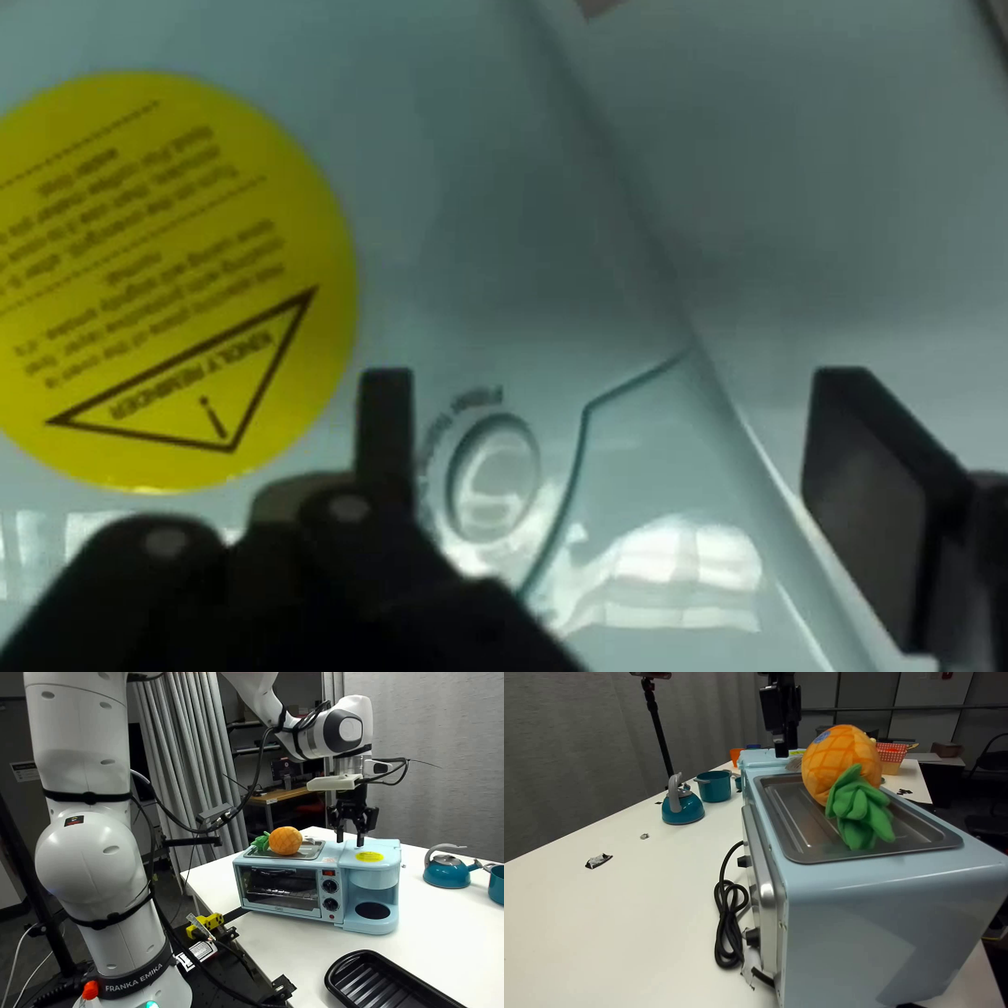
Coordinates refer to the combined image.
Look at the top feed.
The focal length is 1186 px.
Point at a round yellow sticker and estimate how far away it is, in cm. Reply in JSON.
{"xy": [148, 283], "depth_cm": 17.6}
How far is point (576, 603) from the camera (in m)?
0.183
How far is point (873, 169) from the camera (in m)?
0.175
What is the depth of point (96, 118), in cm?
17.1
